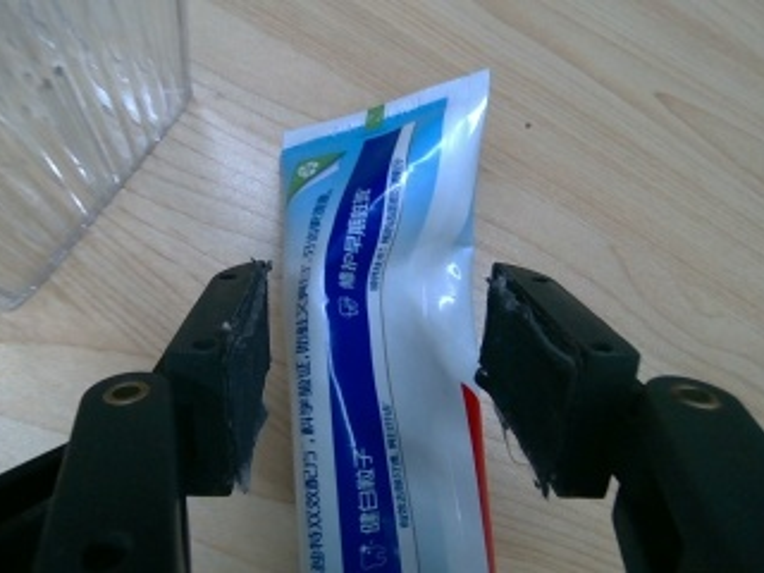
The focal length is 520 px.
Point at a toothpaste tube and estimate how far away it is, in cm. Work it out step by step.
Location: (376, 165)
Edges: (284, 324), (470, 322)
Size in the image = √((470 - 284)² + (324 - 322)²) = 186 px
Physical size ≈ 4.4 cm
Distance = focal length · physical size / size in the image = 520 · 4.4 / 186 = 12.3 cm
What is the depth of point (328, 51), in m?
0.16
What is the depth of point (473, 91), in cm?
11.8
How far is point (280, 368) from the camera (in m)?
0.13
